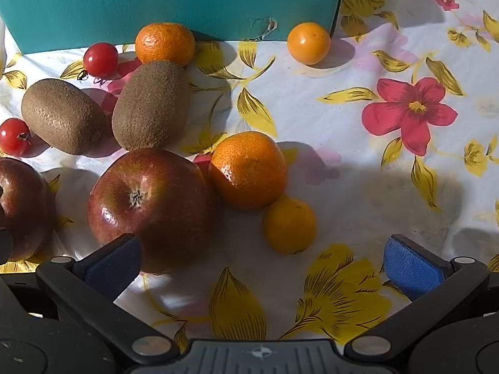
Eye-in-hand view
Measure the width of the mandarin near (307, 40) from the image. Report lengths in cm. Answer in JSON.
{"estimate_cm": 3.2}
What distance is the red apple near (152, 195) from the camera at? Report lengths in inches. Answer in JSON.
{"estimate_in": 6.7}
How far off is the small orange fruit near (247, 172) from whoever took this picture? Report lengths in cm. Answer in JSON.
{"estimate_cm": 20.2}
